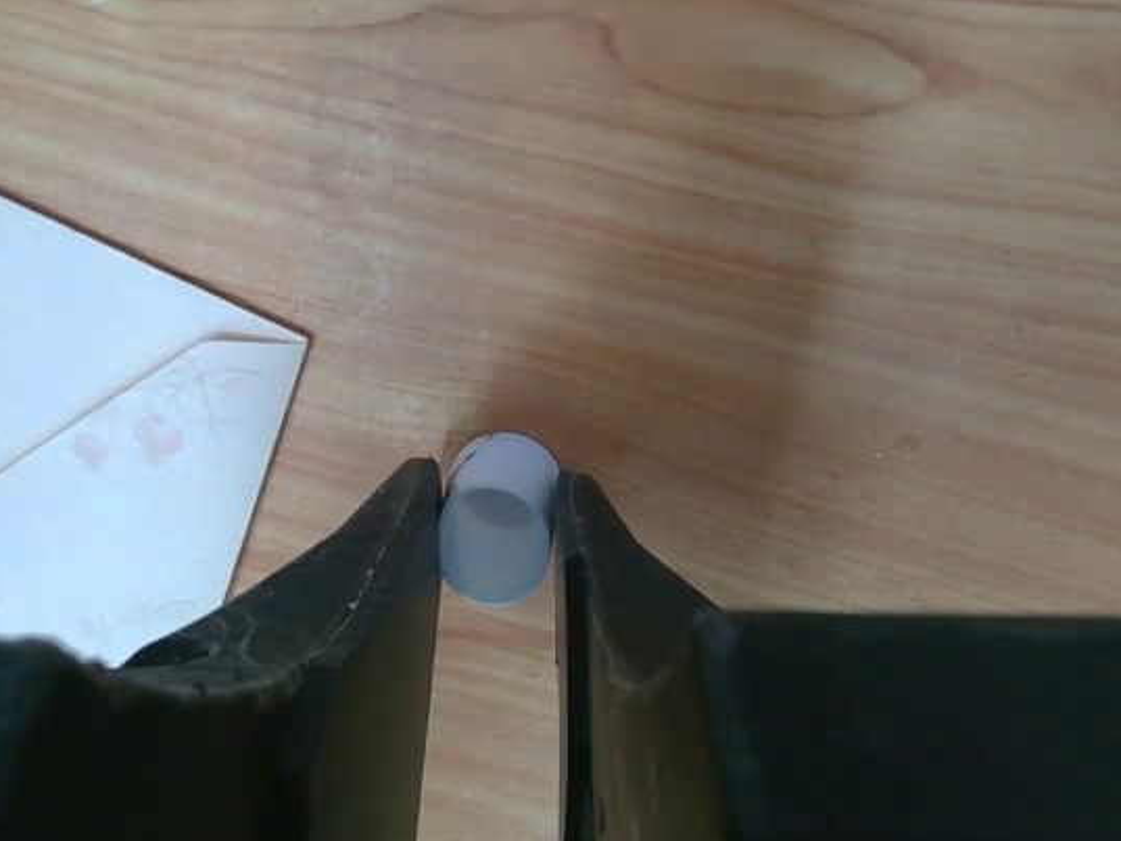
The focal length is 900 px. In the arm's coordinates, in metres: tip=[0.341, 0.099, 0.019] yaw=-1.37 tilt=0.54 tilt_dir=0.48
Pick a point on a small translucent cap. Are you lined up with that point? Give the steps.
Small translucent cap: pixel (495, 524)
Where the gripper would land: (498, 482)
Offset right in the picture ~ 0.003 m
Offset up in the picture ~ -0.001 m
Picture right, in the arm's axes = (cos(yaw), sin(yaw)) = (cos(-1.37), sin(-1.37)) = (0.199, -0.980)
Picture up, in the arm's axes = (-sin(yaw), cos(yaw)) = (0.980, 0.199)
Move = offset right * picture right + offset up * picture up = 0.003 * (0.199, -0.980) + (-0.001) * (0.980, 0.199) = (0.000, -0.003) m
Goal = tip + move = (0.341, 0.099) + (0.000, -0.003) = (0.341, 0.096) m
Length of the move = sqrt(0.000**2 + (-0.003)**2) = 0.003 m
Lined up (within 0.02 m)? 0.003 < 0.02, so yes
